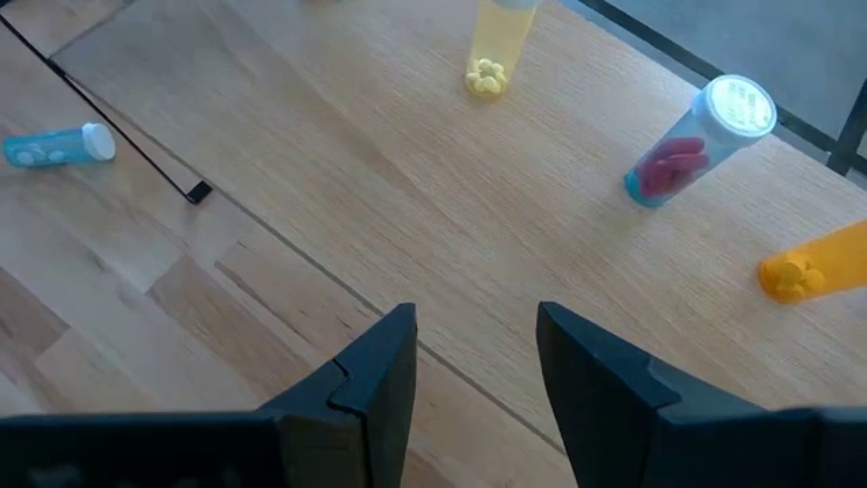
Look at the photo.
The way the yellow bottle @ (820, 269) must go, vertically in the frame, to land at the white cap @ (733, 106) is up.
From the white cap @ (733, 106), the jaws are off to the left as seen in the photo.
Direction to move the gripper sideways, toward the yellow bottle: right.
